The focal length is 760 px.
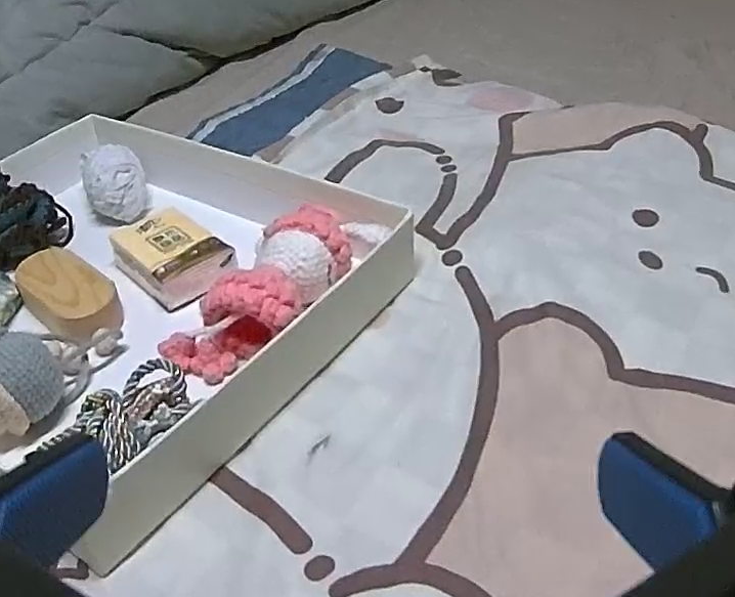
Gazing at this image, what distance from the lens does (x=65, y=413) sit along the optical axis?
15.01 inches

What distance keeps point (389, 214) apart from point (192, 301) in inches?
5.07

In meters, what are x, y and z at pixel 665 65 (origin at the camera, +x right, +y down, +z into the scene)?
(0.303, -0.233, 0.706)

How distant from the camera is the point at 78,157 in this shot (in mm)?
579

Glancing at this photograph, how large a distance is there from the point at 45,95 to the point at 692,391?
54.9 cm

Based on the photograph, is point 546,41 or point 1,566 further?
point 546,41

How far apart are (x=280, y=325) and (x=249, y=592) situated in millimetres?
135

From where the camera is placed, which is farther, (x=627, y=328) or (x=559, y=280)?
(x=559, y=280)

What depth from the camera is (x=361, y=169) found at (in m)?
0.56

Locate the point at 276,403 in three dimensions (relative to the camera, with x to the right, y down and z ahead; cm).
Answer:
(-4.5, 5.3, 37.8)

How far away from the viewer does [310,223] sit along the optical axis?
0.42 metres

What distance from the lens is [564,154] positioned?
0.56m

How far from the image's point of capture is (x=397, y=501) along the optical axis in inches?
13.35

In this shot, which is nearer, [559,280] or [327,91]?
[559,280]

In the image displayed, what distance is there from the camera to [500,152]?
571 mm

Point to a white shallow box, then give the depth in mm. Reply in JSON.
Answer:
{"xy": [343, 304], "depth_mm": 399}

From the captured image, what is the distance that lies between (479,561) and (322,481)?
0.08 meters

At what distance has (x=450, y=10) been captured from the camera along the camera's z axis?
86.4 centimetres
